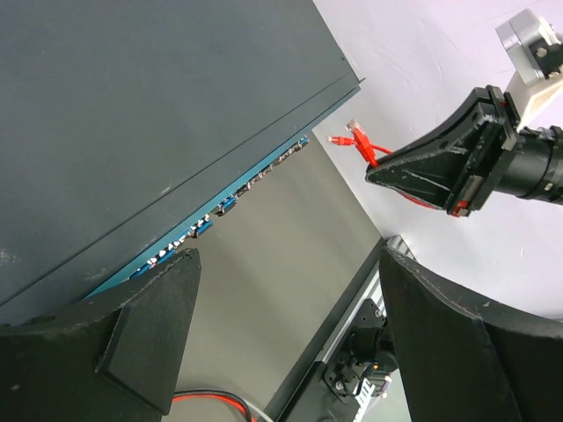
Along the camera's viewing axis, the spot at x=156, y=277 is 106 mm out.
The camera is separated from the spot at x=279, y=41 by 277 mm.
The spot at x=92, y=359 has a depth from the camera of 70 mm.
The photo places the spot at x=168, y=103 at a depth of 190 mm.
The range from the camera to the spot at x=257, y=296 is 548 mm.
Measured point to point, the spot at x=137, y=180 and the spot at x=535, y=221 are 743 mm apart.
